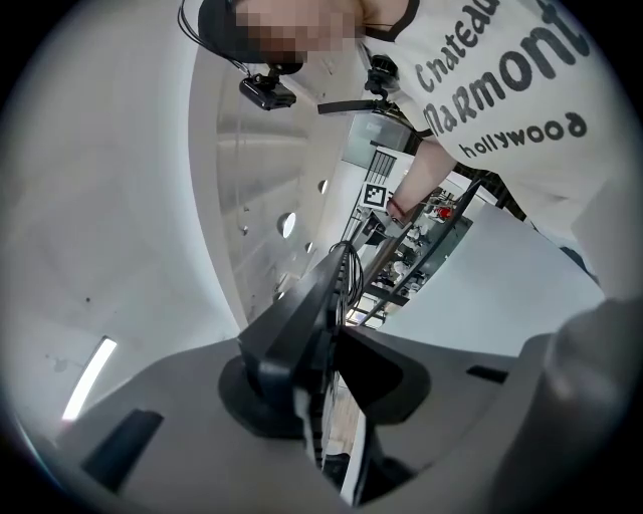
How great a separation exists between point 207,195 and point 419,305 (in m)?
1.456

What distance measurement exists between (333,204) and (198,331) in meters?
5.922

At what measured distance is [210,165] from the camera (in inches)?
32.22

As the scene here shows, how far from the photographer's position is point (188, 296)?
7.169ft

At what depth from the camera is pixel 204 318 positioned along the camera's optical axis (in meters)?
2.192

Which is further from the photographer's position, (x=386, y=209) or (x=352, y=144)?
(x=352, y=144)

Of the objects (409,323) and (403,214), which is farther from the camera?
(409,323)

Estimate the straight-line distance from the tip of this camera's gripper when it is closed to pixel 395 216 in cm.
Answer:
33.8

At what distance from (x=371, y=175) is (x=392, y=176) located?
0.800 m

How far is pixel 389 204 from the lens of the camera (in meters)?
0.352

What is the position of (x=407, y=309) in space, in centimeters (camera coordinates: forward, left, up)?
(69.8, -44.6, -28.7)

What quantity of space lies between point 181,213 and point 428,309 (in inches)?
68.46

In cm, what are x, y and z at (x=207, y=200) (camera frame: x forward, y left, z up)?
(92.2, 81.8, 39.0)

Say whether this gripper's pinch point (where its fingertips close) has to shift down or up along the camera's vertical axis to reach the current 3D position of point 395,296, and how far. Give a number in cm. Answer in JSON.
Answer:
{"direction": "down", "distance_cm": 21.8}

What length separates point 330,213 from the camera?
248.92 inches

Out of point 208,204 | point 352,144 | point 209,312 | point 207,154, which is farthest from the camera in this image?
point 352,144

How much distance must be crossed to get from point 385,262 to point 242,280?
12.201 ft

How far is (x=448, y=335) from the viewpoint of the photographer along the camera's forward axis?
39.3 centimetres

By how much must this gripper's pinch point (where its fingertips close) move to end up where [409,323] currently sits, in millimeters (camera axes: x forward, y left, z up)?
(522, -416, -281)

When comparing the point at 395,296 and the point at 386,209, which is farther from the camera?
the point at 395,296

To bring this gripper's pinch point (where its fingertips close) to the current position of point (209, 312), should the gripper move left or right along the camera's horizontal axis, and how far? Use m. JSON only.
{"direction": "left", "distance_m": 2.008}

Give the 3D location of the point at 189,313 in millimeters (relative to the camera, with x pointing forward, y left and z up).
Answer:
(2130, 2350, -1073)

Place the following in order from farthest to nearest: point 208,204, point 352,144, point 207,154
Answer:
1. point 352,144
2. point 208,204
3. point 207,154

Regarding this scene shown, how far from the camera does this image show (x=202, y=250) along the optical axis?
113.3 centimetres

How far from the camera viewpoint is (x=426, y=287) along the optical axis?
2.060 ft

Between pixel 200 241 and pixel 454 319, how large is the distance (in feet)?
5.339

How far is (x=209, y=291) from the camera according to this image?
1732 millimetres
